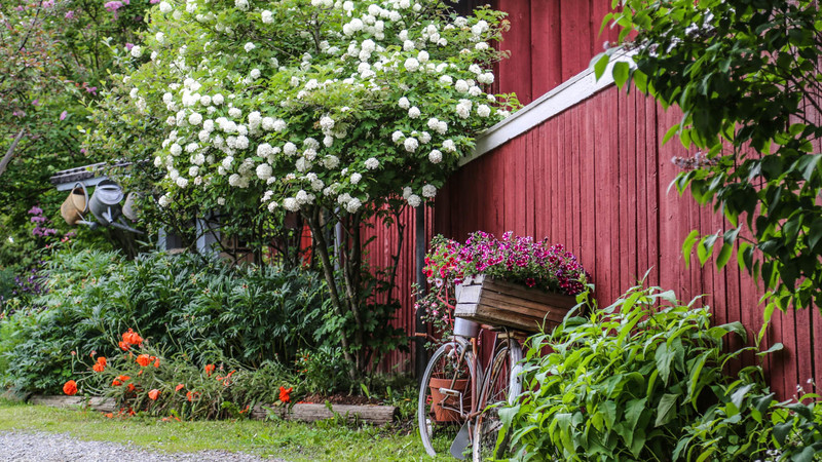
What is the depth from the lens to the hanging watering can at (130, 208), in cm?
986.7
